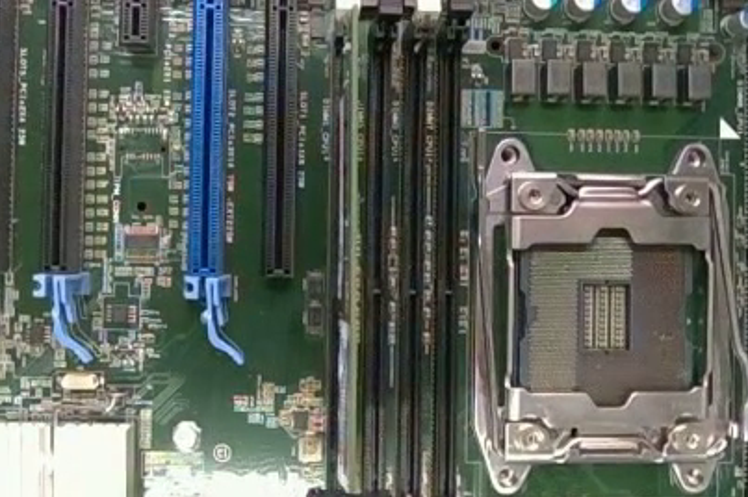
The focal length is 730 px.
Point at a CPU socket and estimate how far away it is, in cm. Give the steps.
Position in the image: (606, 327)
Endpoints: (612, 175), (612, 462)
Size in pixels = 462 - 175 = 287 px
Real size ≈ 8.3 cm
Depth = focal length × real size / size in pixels = 730 × 8.3 / 287 = 21.1 cm
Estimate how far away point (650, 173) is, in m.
0.217
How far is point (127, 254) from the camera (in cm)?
21.1
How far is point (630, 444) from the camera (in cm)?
21.0
